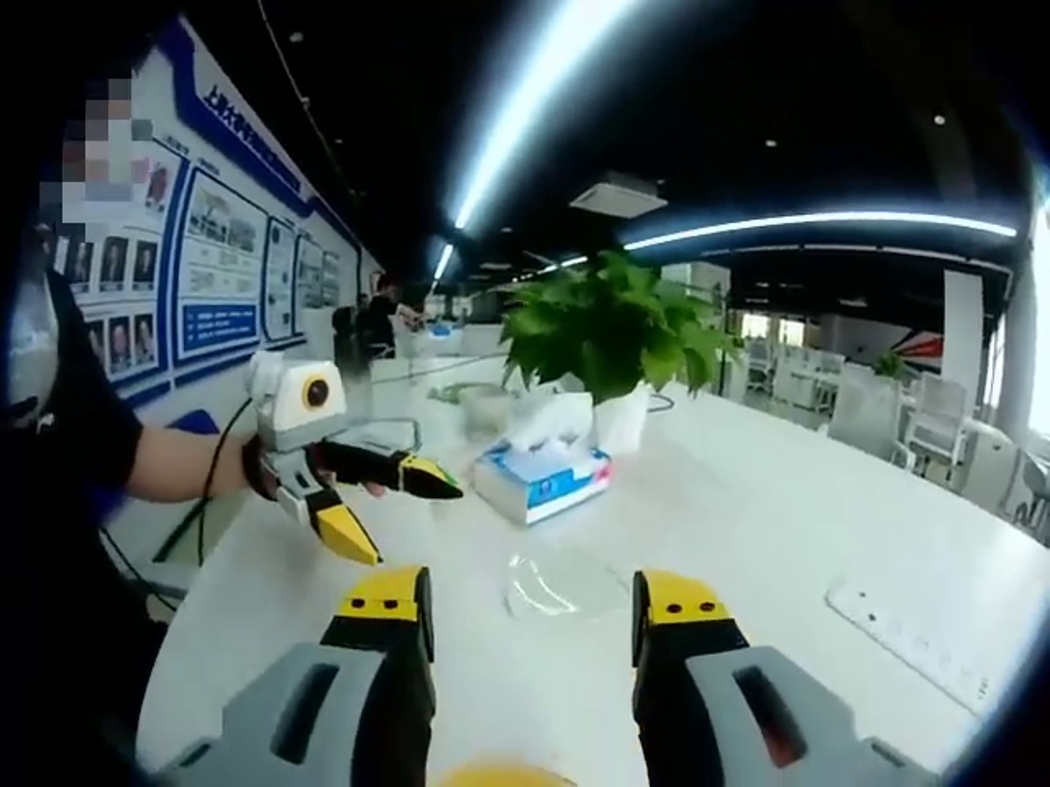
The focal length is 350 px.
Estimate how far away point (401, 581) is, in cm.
8.7
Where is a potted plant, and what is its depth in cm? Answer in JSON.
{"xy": [614, 327], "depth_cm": 44.8}
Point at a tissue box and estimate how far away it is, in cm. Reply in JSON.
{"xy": [530, 484], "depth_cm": 34.2}
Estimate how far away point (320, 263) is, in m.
3.430
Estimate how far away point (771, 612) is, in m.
0.207
